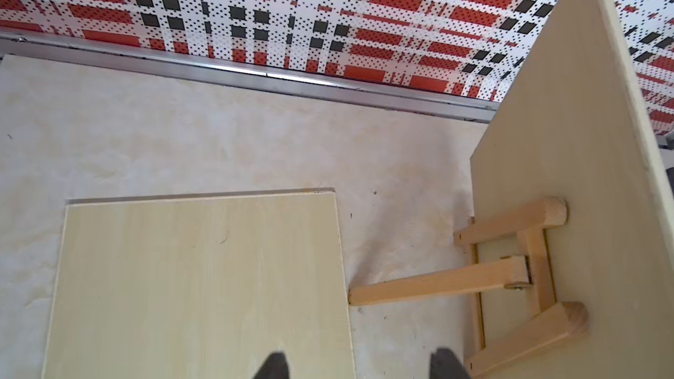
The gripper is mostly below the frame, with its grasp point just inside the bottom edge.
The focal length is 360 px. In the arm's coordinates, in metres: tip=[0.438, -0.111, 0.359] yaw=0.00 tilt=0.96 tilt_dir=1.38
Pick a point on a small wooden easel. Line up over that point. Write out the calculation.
Small wooden easel: at (560, 321)
Where the gripper would land: (273, 364)
Gap right in the picture: about 0.157 m
Gap up in the picture: about 0.023 m
Picture right, in the arm's axes = (cos(yaw), sin(yaw)) = (cos(0.00), sin(0.00)) = (1.000, 0.000)
Picture up, in the arm's axes = (-sin(yaw), cos(yaw)) = (0.000, 1.000)
Move = gap right * picture right + gap up * picture up = 0.157 * (1.000, 0.000) + 0.023 * (0.000, 1.000) = (0.157, 0.023) m
Target = tip + move = (0.438, -0.111) + (0.157, 0.023) = (0.595, -0.088) m
Distance to move = sqrt(0.157^2 + 0.023^2) = 0.159 m
Lined up already (within 0.02 m)? 0.159 >= 0.02, so no
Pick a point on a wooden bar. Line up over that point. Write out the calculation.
Wooden bar: at (471, 279)
Where the gripper would land: (273, 364)
Gap right in the picture: about 0.141 m
Gap up in the picture: about 0.058 m
Picture right, in the arm's axes = (cos(yaw), sin(yaw)) = (cos(0.00), sin(0.00)) = (1.000, 0.000)
Picture up, in the arm's axes = (-sin(yaw), cos(yaw)) = (0.000, 1.000)
Move = gap right * picture right + gap up * picture up = 0.141 * (1.000, 0.000) + 0.058 * (0.000, 1.000) = (0.141, 0.058) m
Target = tip + move = (0.438, -0.111) + (0.141, 0.058) = (0.579, -0.053) m
Distance to move = sqrt(0.141^2 + 0.058^2) = 0.152 m
Lined up already (within 0.02 m)? 0.152 >= 0.02, so no
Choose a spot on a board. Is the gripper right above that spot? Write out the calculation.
Board: at (195, 285)
Where the gripper would land: (273, 364)
Gap right in the picture: about -0.092 m
Gap up in the picture: about 0.072 m
Picture right, in the arm's axes = (cos(yaw), sin(yaw)) = (cos(0.00), sin(0.00)) = (1.000, 0.000)
Picture up, in the arm's axes = (-sin(yaw), cos(yaw)) = (0.000, 1.000)
Move = gap right * picture right + gap up * picture up = -0.092 * (1.000, 0.000) + 0.072 * (0.000, 1.000) = (-0.092, 0.072) m
Target = tip + move = (0.438, -0.111) + (-0.092, 0.072) = (0.346, -0.039) m
Distance to move = sqrt((-0.092)^2 + 0.072^2) = 0.117 m
Lined up (within 0.02 m)? 0.117 >= 0.02, so no
